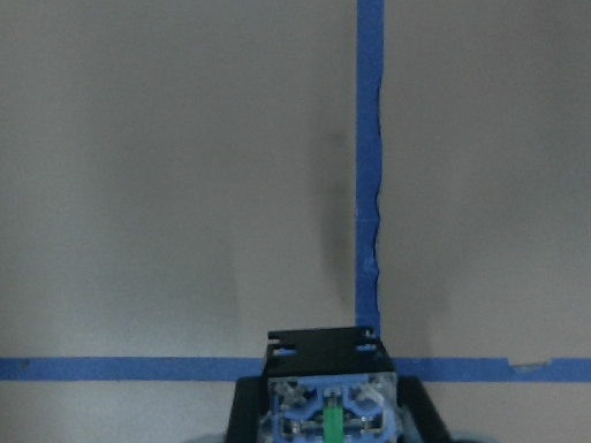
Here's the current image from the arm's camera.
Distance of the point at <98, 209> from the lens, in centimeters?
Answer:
20.7
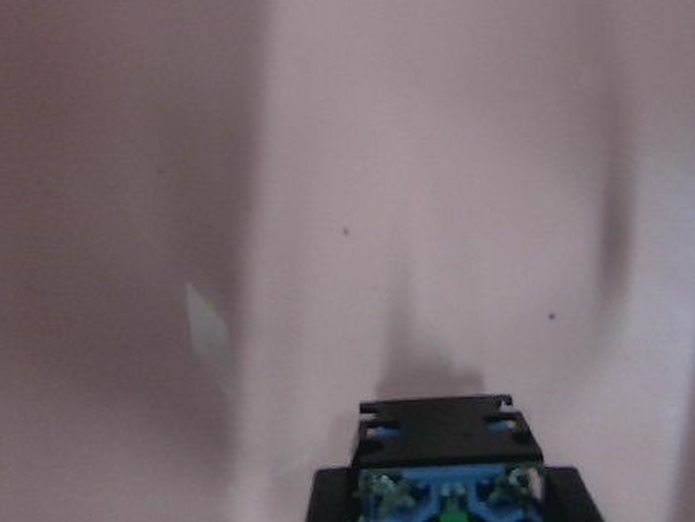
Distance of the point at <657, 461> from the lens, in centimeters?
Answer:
17.1
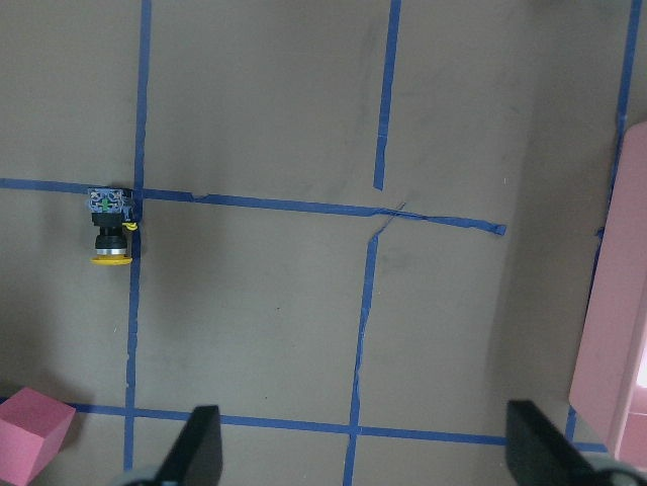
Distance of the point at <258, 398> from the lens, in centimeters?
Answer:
50.4
